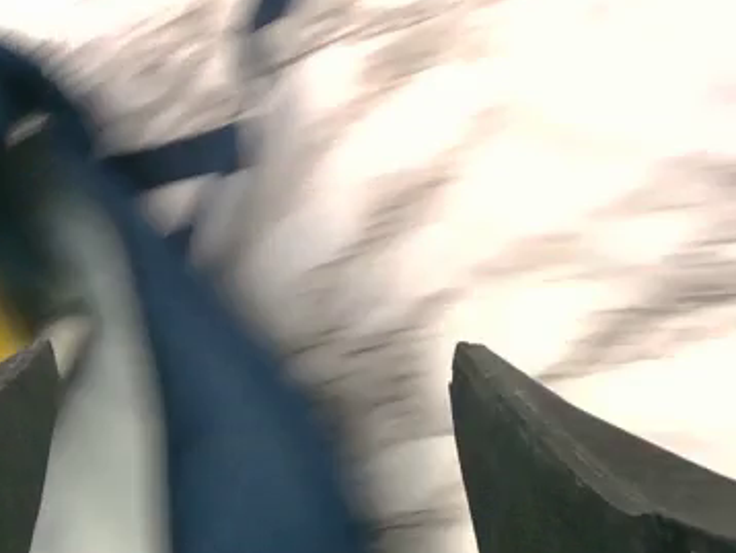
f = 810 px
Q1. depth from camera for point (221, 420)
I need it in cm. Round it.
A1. approximately 29 centimeters

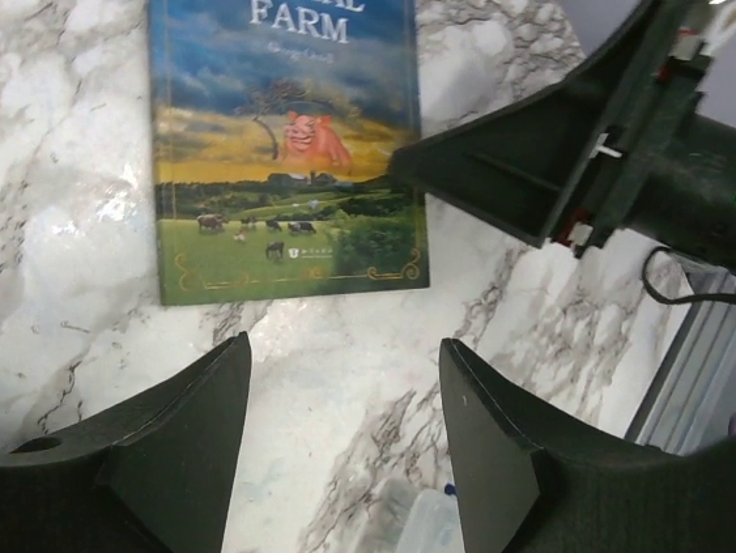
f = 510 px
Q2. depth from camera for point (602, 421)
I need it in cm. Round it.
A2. approximately 42 centimeters

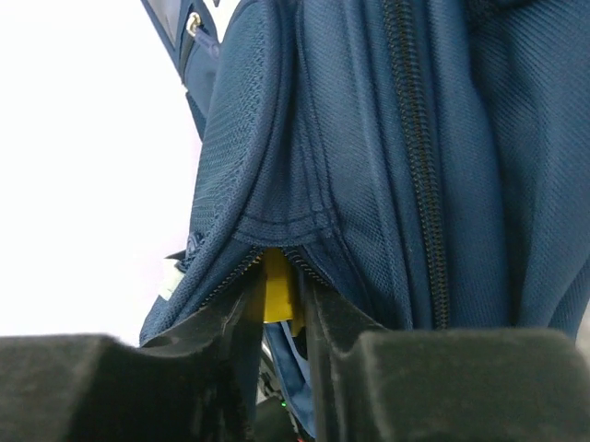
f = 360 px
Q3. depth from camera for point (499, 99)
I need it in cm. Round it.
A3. approximately 10 centimeters

